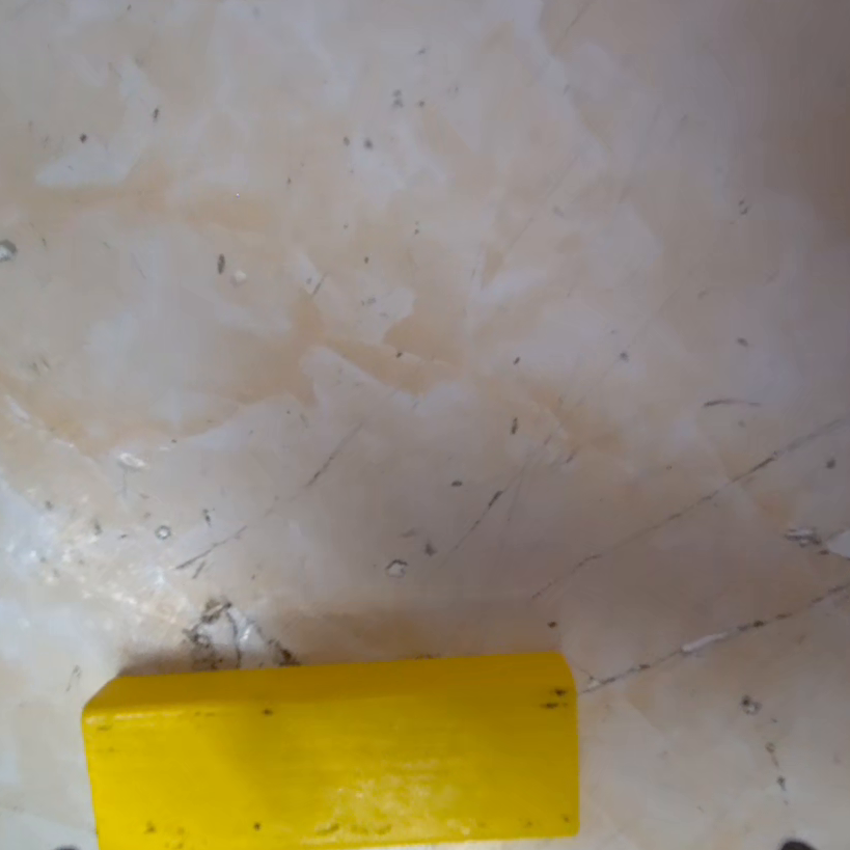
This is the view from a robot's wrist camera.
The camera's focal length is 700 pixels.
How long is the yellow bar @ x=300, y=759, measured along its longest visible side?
Around 9.0 centimeters long.
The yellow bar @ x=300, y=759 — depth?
12.9 centimeters from the camera.
